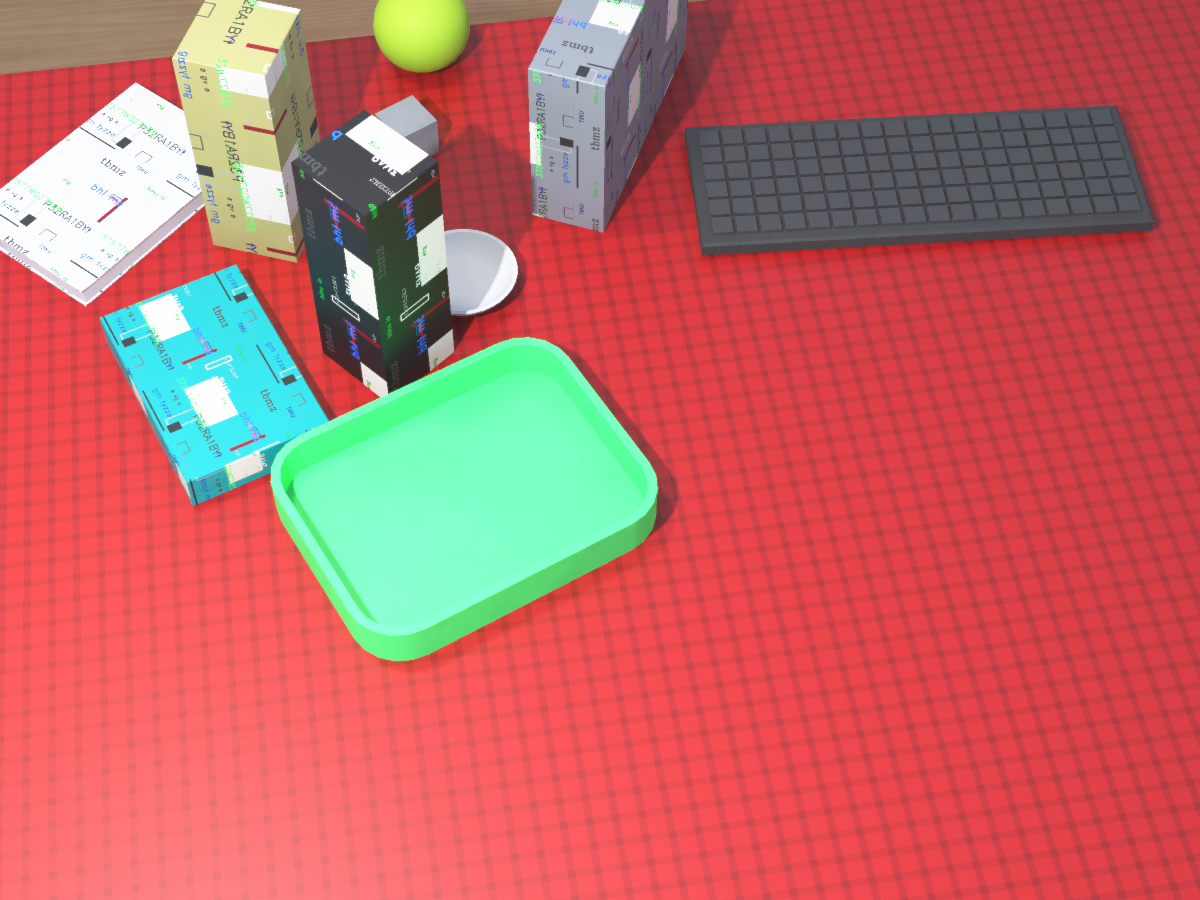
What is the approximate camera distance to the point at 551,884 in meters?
1.262

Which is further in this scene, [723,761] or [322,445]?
[322,445]

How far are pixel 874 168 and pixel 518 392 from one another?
354 mm

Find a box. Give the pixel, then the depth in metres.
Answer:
(597,101), 1.468 metres

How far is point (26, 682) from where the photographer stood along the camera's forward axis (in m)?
1.343

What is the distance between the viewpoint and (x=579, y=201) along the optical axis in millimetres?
1561

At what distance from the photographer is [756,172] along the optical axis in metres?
1.598

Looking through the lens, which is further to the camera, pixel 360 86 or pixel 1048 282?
pixel 360 86

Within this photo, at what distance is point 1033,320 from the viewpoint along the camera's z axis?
153.3 centimetres

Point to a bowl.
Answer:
(477, 271)

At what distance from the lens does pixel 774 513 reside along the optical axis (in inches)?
56.19

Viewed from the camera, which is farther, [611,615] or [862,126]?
[862,126]

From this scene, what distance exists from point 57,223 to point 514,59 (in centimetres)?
40.6

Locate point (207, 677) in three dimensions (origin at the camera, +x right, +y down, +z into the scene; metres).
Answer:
(-0.264, 0.153, 1.346)

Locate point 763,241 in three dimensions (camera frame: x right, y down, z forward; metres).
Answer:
(0.127, -0.162, 1.560)

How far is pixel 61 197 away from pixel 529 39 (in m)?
0.416

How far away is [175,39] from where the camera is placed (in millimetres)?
3008

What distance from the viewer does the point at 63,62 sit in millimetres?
2977

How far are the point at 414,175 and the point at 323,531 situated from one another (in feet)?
0.860
